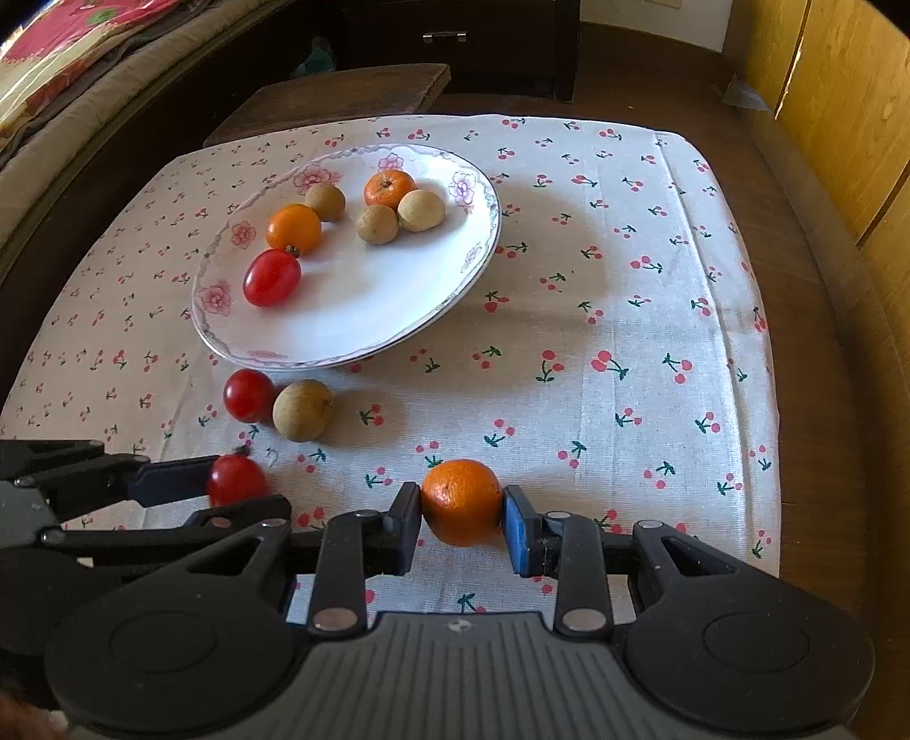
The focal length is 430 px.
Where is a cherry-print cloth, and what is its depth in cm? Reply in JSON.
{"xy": [602, 366], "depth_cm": 20.1}
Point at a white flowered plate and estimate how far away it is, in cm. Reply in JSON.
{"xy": [362, 296], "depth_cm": 23.1}
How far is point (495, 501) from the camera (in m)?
0.136
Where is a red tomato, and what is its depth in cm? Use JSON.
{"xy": [273, 273], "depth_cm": 21.6}
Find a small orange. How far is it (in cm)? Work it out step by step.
Pixel: (459, 494)
Edges: (462, 459), (462, 546)
Apparent size = 546 - 459 = 87 px
Physical size: about 2.9 cm
Distance = focal length * physical size / apparent size = 430 * 2.9 / 87 = 14.3 cm
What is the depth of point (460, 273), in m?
0.211
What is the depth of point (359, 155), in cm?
26.3
